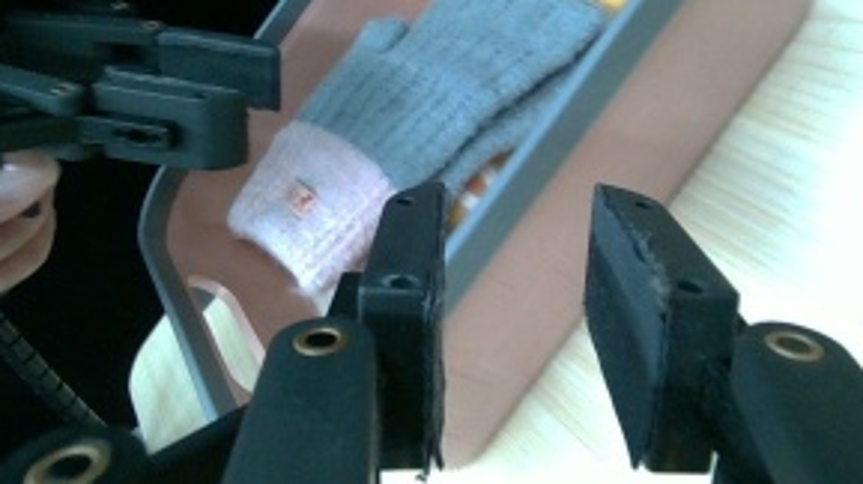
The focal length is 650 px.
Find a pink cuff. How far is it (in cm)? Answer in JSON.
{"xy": [315, 192], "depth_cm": 24.1}
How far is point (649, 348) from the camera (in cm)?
7.7
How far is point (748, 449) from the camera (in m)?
0.066
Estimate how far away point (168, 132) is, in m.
0.180
